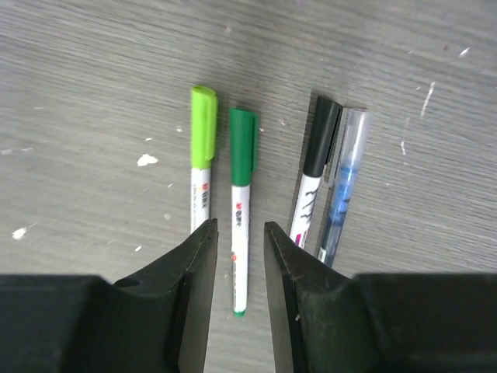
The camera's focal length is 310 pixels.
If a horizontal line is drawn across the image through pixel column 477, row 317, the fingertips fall above it.
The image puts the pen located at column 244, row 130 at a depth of 15.5 cm.
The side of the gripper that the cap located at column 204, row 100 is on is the left.
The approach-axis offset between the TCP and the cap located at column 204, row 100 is 4.7 cm.
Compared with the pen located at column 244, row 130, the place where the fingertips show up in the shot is lower.
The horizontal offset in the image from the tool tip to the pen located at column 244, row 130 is 0.2 cm to the right.
